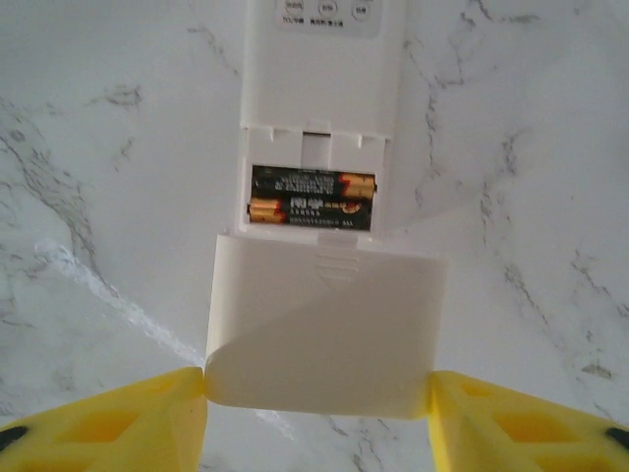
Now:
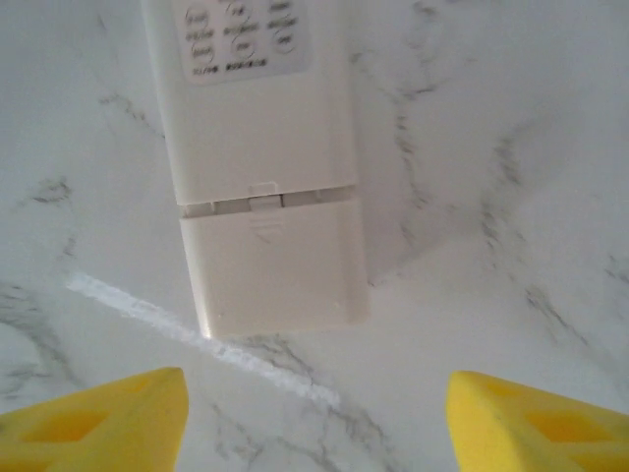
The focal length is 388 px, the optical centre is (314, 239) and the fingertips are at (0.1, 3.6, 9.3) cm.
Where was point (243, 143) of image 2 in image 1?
[310, 84]
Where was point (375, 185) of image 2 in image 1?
[402, 150]
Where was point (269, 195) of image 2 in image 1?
[321, 132]
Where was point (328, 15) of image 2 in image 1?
[398, 0]
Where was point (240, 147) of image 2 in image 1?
[306, 87]
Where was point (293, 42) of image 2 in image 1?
[367, 14]
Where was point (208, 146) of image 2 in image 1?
[281, 80]
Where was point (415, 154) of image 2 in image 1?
[437, 133]
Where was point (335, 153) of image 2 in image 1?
[382, 109]
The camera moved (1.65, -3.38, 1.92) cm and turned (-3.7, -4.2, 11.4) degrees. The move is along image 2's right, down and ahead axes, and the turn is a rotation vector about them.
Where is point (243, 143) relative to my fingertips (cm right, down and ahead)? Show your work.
Same point in image 1: (310, 84)
Lens distortion: small
Without the rotation = (310, 84) rotated by (3.7, 4.2, -11.4) degrees = (305, 56)
Shift in y = 56 − 143 = -87 px
Pixels from centre = 56 − 239 = -183 px
Depth = (focal length × move down − pixels from centre × move ahead) / shift = (388 × (-3.38) − (-183) × 1.92) / (-87) = (-1311.44 − (-351.36)) / (-87) = -960.08 / (-87) = 11.0 cm
Right of the camera = (x − centre x) × depth / focal length = (243 − 314) × 11.0 / 388 = -2.0 cm
Down from the camera = (y − centre y) × depth / focal length = (143 − 239) × 11.0 / 388 = -2.7 cm
From the fingertips = (right, down, depth) − fingertips = (-2.0, -2.7, 11.0) − (0.1, 3.6, 9.3) = (-2.1, -6.3, 1.7) cm
Between the fingers? no
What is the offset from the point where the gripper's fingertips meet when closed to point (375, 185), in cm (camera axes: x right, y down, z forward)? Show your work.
Same point in image 1: (402, 150)
Lens distortion: small
Without the rotation = (402, 150) rotated by (3.7, 4.2, -11.4) degrees = (411, 102)
Shift in y = 102 − 185 = -83 px
Pixels from centre = 102 − 239 = -137 px
Depth = (focal length × move down − pixels from centre × move ahead) / shift = (388 × (-3.38) − (-137) × 1.92) / (-83) = (-1311.44 − (-263.04)) / (-83) = -1048.4 / (-83) = 12.6 cm
Right of the camera = (x − centre x) × depth / focal length = (375 − 314) × 12.6 / 388 = 2.0 cm
Down from the camera = (y − centre y) × depth / focal length = (185 − 239) × 12.6 / 388 = -1.8 cm
From the fingertips = (right, down, depth) − fingertips = (2.0, -1.8, 12.6) − (0.1, 3.6, 9.3) = (1.9, -5.4, 3.3) cm
Between the fingers? no
